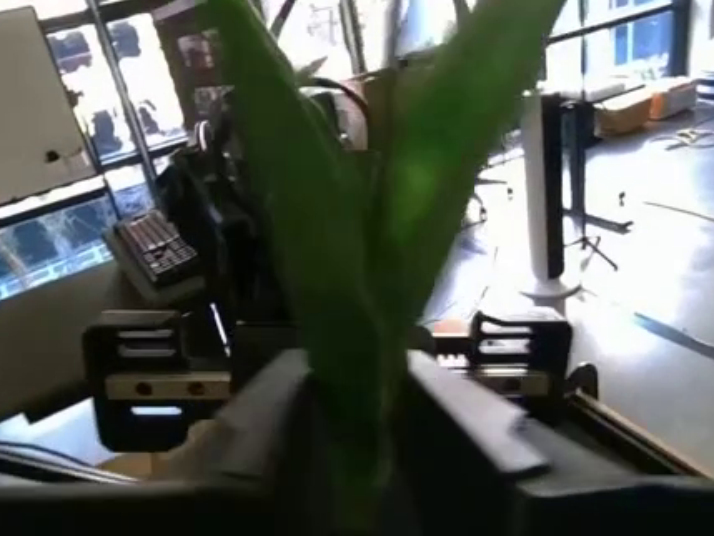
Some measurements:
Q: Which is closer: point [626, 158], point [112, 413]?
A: Point [112, 413].
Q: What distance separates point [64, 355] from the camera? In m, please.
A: 1.00 m.
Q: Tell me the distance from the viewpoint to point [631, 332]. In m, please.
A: 2.38 m.
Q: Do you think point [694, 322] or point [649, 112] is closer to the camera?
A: Point [694, 322].
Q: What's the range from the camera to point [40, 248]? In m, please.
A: 3.06 m.
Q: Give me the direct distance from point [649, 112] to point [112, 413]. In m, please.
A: 5.45 m.
